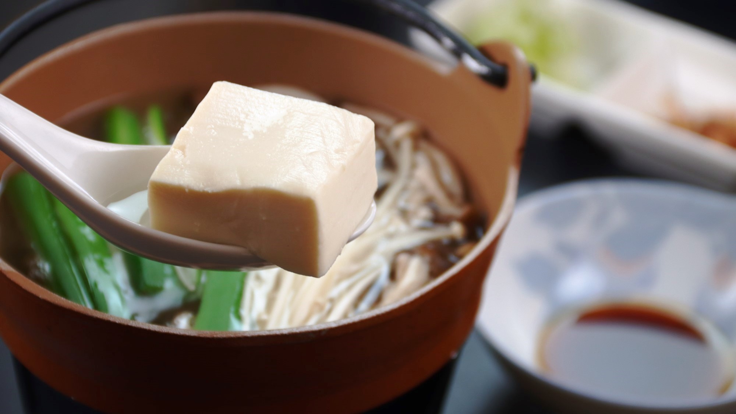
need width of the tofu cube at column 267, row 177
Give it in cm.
4.7 cm
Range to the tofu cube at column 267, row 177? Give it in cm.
22.7 cm
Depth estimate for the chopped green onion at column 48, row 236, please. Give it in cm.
28.1 cm
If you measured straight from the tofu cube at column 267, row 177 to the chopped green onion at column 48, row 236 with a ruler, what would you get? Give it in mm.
82 mm
